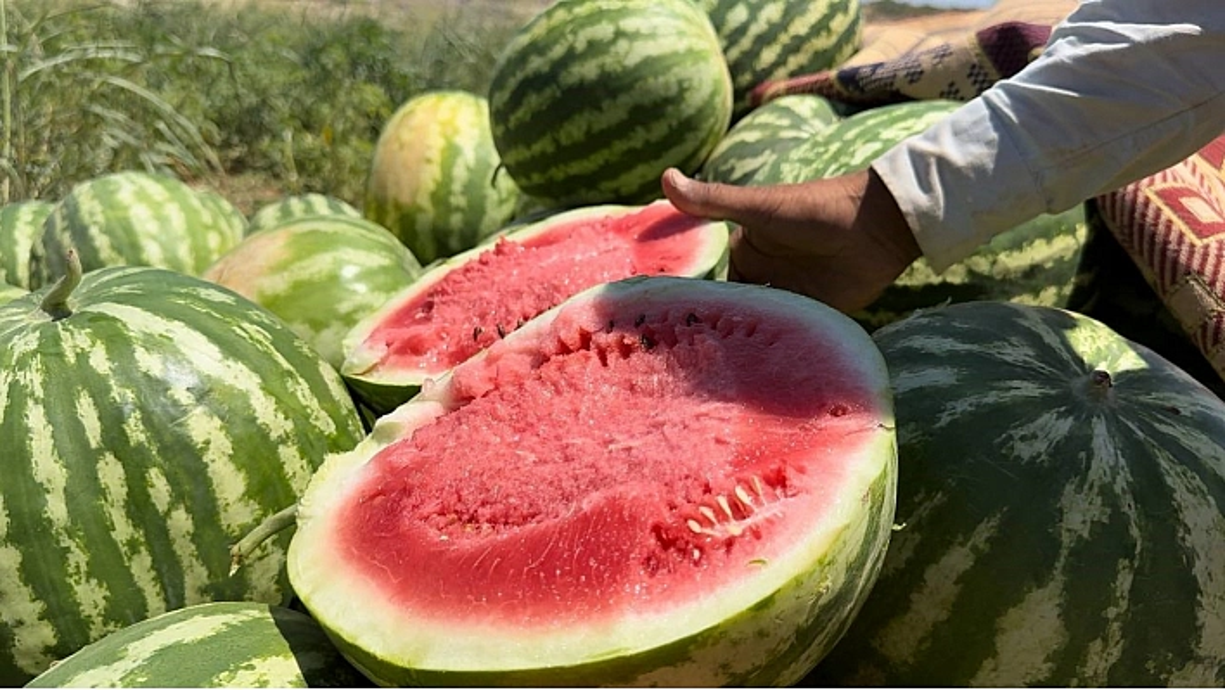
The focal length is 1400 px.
From the viewpoint of this photo, the watermelon at (x=518, y=291) is 97 cm away.
